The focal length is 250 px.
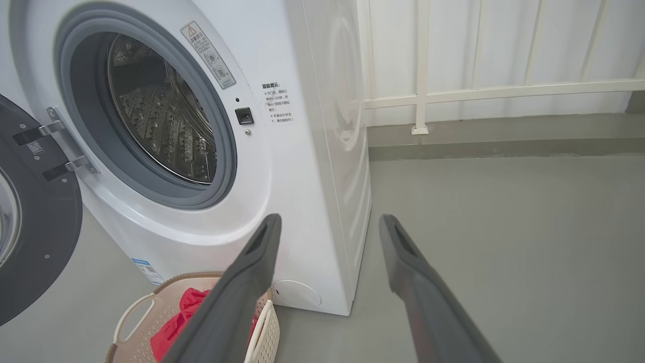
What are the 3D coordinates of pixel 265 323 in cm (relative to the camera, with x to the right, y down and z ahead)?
(-9.0, 23.1, 39.7)

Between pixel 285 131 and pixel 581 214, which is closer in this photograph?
pixel 285 131

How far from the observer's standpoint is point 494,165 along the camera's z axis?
2.717 feet

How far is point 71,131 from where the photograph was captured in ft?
1.345

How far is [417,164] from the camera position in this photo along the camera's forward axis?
2.998ft

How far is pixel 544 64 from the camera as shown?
792mm

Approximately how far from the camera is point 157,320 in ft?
1.591

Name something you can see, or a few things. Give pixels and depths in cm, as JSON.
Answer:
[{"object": "white railing", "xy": [478, 91], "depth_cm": 85.8}]

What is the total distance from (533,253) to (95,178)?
92.7 cm

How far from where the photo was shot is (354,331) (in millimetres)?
469

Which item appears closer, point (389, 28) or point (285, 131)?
point (285, 131)

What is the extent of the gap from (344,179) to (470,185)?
54.2 cm

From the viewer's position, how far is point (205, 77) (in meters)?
0.300

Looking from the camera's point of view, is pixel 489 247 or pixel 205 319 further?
pixel 489 247

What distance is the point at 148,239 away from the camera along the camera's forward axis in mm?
517

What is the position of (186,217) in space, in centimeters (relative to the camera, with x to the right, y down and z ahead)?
(-25.6, 7.0, 46.9)

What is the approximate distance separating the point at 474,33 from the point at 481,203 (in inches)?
21.81

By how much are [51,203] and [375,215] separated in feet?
2.294
